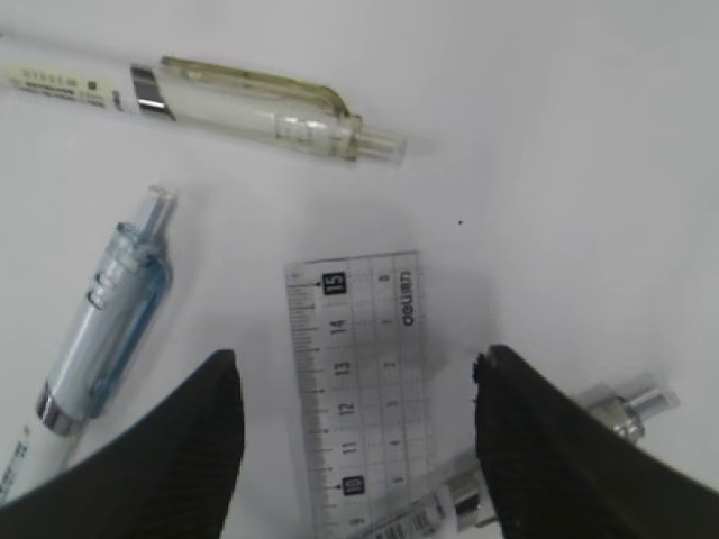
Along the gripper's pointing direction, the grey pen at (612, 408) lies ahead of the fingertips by 0.8 cm.
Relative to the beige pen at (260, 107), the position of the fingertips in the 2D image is lower.
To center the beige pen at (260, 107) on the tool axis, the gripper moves 2.1 cm left and 5.0 cm up.
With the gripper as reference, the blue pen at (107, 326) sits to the left.
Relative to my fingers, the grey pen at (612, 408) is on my right.
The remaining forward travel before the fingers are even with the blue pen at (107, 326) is 1.3 cm.
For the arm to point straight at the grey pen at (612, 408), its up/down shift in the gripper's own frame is 2.0 cm down.
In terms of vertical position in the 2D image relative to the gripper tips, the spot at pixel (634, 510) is further down.
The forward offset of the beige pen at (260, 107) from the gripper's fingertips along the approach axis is 2.8 cm.
